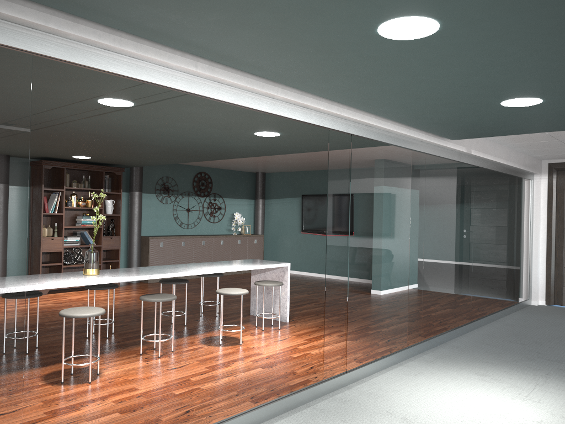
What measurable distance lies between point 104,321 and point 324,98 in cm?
386

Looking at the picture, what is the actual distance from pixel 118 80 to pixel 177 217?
687cm

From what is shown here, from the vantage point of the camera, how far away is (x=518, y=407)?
3308 millimetres

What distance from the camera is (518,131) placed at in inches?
167

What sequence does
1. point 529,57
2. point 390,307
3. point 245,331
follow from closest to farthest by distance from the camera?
1. point 529,57
2. point 390,307
3. point 245,331

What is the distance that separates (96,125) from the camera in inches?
175

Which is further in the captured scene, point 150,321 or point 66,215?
point 66,215

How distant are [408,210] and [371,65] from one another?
2.13m

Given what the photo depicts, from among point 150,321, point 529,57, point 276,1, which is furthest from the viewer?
point 150,321

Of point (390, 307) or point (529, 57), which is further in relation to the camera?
point (390, 307)

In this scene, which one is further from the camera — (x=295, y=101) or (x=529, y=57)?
(x=295, y=101)

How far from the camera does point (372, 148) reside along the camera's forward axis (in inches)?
154

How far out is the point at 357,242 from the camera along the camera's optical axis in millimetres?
3762

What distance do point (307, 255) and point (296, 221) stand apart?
795 mm

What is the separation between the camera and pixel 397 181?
4.23 meters

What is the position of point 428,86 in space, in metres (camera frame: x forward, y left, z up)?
(2.87, -0.86, 0.74)

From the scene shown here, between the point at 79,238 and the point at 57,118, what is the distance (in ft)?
13.0

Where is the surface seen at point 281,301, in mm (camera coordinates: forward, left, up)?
(5806, 10, -1057)

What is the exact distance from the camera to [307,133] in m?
4.60

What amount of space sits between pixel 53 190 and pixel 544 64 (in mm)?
6795

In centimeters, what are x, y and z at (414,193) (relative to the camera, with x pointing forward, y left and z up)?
(447, -121, 17)

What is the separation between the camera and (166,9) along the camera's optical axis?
73.6 inches

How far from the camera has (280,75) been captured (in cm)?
272
